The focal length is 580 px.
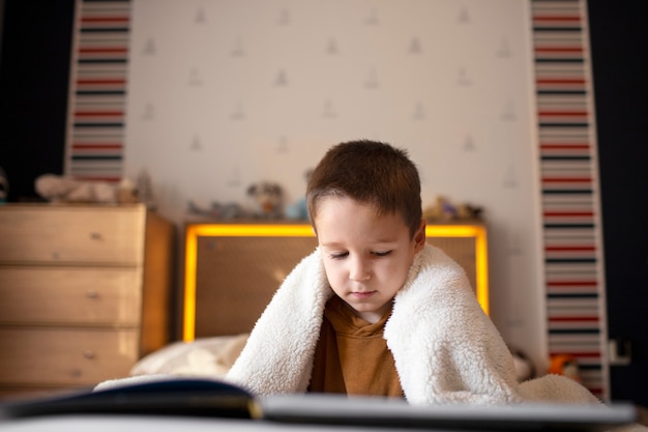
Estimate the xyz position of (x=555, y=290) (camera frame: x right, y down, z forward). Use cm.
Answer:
(129, 42, 325)

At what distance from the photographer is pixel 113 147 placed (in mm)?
3334

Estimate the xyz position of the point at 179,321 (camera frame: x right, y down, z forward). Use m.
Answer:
(-0.78, 0.57, 3.13)

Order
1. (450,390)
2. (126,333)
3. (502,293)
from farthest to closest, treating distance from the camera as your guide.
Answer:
1. (502,293)
2. (126,333)
3. (450,390)

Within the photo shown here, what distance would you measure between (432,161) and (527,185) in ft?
1.83

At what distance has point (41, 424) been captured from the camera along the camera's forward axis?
364 mm

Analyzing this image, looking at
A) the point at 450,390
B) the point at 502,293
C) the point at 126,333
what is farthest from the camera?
the point at 502,293

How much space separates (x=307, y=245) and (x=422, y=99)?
1099 millimetres

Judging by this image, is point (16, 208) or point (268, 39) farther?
point (268, 39)

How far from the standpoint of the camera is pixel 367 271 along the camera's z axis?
1.00 metres

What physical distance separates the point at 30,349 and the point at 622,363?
9.90ft

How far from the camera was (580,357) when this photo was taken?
3.20 meters

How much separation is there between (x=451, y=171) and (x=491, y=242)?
461 millimetres

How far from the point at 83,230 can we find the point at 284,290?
1878 mm

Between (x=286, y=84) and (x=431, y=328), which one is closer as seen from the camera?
(x=431, y=328)

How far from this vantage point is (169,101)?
11.1 feet

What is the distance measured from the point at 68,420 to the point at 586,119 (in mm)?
3466

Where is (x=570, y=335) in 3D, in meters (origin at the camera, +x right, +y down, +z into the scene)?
(1.37, 0.66, 3.22)

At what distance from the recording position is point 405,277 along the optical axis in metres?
1.05

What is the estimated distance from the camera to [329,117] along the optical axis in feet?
11.0

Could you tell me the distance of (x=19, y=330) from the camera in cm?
262

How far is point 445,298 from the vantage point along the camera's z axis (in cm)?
99

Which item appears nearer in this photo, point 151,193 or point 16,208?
point 16,208
